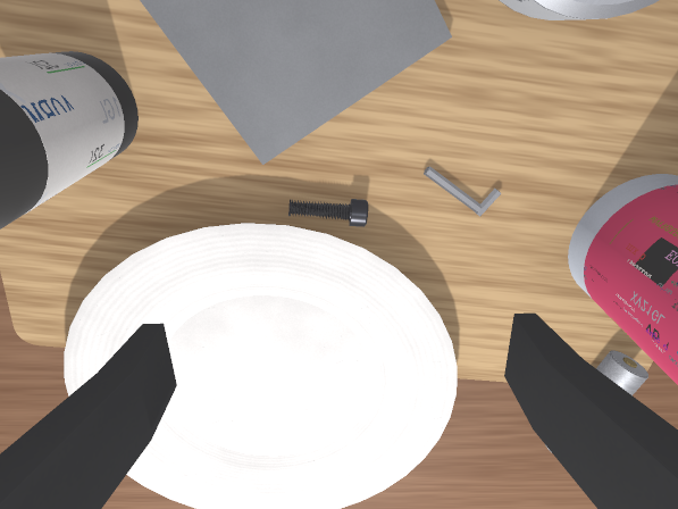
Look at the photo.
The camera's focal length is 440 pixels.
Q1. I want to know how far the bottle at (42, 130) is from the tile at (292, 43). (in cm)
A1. 9.3

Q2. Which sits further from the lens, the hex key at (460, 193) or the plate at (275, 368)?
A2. plate

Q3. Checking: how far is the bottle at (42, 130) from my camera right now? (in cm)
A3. 12.2

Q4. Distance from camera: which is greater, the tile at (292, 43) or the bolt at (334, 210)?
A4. bolt

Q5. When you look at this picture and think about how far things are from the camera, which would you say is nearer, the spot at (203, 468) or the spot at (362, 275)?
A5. spot at (362, 275)

